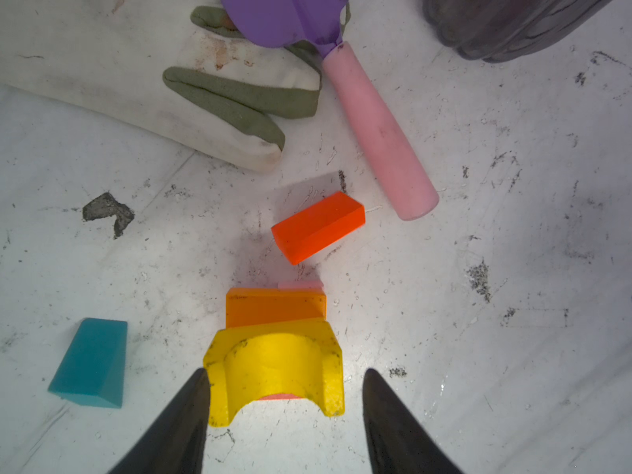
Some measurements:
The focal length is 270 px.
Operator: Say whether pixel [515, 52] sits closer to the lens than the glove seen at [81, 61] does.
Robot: No.
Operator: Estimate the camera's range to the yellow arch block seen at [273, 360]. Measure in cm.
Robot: 12.3
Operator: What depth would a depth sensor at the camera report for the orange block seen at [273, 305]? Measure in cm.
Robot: 15.1
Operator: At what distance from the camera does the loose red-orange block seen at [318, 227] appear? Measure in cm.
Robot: 15.3
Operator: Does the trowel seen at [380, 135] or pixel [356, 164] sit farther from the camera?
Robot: pixel [356, 164]
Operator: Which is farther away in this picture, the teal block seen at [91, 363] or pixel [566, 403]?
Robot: pixel [566, 403]
